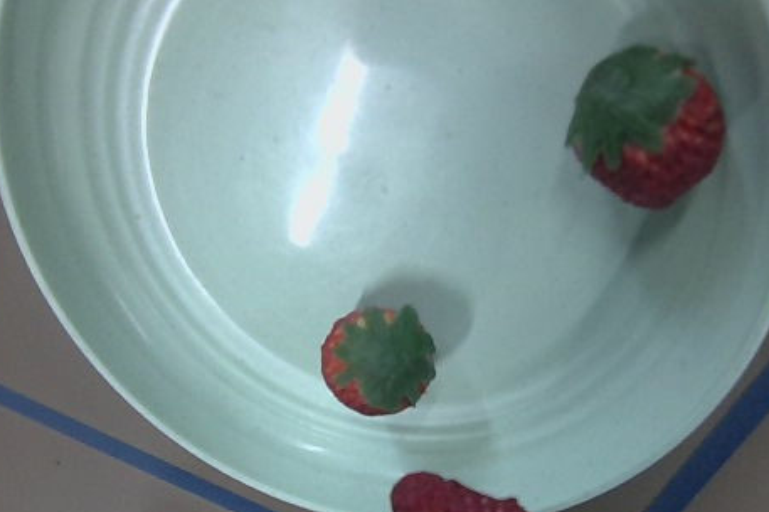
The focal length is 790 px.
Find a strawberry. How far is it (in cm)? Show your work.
Pixel: (648, 122)
Endpoints: (597, 66), (695, 184)
Size in pixels = sqrt((695 - 597)^2 + (184 - 66)^2) = 153 px
Real size ≈ 3.2 cm
Depth = focal length * real size / size in pixels = 790 * 3.2 / 153 = 16.5 cm
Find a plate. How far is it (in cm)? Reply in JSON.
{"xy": [241, 157], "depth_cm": 20.9}
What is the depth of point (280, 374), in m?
0.242
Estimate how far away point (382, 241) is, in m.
0.214
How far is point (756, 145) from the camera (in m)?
0.170
